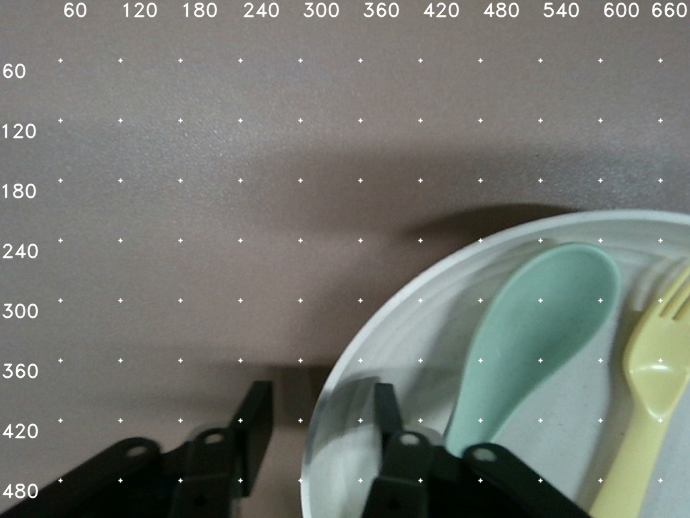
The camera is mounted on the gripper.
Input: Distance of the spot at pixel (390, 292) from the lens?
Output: Depth: 157 mm.
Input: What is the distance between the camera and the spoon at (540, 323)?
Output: Somewhere near 142 mm.
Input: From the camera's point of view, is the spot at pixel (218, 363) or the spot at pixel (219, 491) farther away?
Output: The spot at pixel (218, 363), it's more distant.
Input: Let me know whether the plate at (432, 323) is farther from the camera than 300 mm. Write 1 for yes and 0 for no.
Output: 0
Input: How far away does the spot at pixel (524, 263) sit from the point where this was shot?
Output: Its depth is about 137 mm.
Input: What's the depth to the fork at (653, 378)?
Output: Roughly 149 mm from the viewpoint.
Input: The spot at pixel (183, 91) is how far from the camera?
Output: It's about 144 mm away.
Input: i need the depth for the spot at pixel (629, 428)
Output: The spot at pixel (629, 428) sits about 156 mm away.
